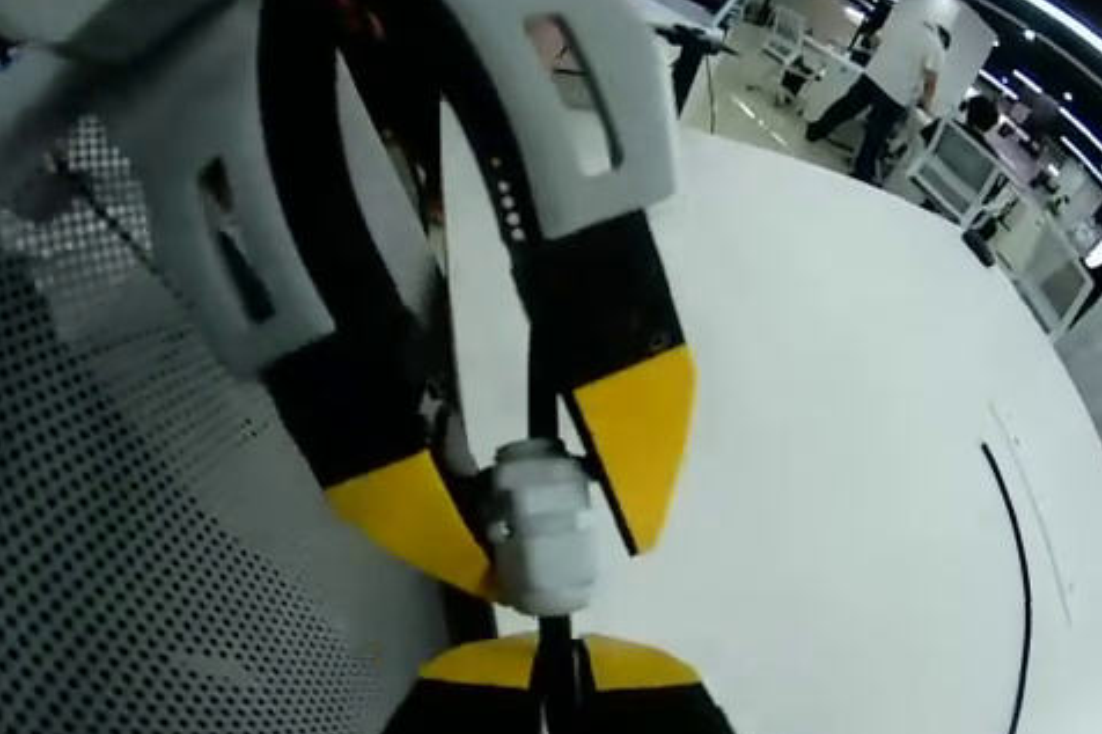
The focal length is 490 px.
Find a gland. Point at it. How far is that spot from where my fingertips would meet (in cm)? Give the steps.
Where the fingertips would meet: at (584, 646), depth: about 12.5 cm
Gland: at (538, 522), depth: about 7.5 cm
Ahead = object depth - fingertip depth = 7.5 - 12.5 = -5.0 cm
Right of the fingertips: about -0.9 cm
Down from the fingertips: about -4.6 cm
Distance = sqrt(ahead^2 + right^2 + down^2) = sqrt((-5.0)^2 + (-0.9)^2 + (-4.6)^2) = 6.9 cm
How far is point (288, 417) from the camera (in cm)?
6.6
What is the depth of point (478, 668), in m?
0.084
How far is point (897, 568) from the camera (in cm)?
26.3
